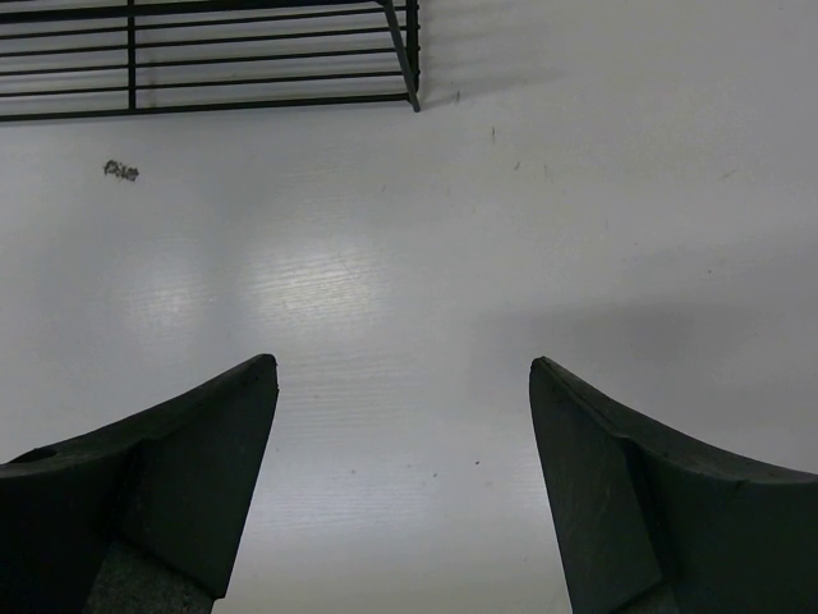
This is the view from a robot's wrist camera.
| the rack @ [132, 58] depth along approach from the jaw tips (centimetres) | 29.9 |
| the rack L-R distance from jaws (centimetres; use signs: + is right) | -21.3 |
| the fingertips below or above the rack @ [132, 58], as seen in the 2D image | below |
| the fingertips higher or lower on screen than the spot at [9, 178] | lower |
